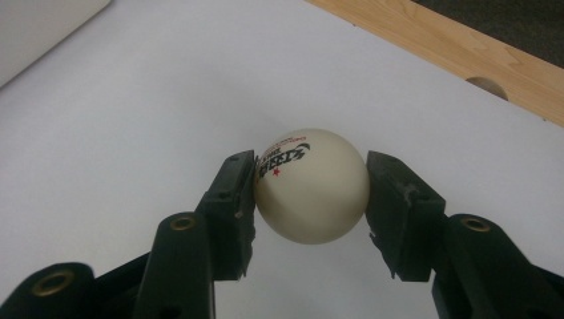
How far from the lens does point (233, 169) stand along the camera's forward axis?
8.1cm

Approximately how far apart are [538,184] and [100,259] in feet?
1.18

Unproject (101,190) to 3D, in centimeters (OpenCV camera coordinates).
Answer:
(-14.3, 2.5, 22.8)

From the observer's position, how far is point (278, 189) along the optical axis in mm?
79

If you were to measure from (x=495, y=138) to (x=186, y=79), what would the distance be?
0.29m

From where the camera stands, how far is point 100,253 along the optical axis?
8.34 inches

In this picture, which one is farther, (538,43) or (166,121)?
(538,43)

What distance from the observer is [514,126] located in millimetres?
269

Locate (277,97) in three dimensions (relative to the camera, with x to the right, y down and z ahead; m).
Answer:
(-0.004, -0.057, 0.268)

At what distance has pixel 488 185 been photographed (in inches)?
9.70

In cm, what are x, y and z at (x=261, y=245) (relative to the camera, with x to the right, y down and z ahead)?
(-1.5, 6.6, 22.0)

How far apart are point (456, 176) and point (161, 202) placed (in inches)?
9.75

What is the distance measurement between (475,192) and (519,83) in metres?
0.16

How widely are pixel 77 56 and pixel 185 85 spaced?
10.9 centimetres

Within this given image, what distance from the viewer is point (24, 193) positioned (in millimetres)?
224

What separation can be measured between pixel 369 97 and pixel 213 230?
0.24 m

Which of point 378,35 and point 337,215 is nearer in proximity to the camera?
point 337,215

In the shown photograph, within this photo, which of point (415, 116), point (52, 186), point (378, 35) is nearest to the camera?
point (52, 186)

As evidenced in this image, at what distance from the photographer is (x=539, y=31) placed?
1201 mm

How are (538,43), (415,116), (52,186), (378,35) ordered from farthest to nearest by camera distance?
(538,43)
(378,35)
(415,116)
(52,186)

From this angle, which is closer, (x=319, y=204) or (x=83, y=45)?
(x=319, y=204)

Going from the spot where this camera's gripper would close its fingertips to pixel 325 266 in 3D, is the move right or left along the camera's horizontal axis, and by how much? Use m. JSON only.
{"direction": "right", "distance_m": 0.024}

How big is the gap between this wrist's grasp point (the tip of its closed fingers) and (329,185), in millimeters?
34

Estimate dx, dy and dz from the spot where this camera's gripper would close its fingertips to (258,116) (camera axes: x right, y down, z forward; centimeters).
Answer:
(-2.9, -4.5, 14.8)

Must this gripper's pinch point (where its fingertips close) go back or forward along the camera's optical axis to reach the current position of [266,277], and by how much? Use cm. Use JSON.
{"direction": "forward", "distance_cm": 10.0}

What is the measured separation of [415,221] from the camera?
0.217 ft

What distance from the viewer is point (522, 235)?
0.23 metres
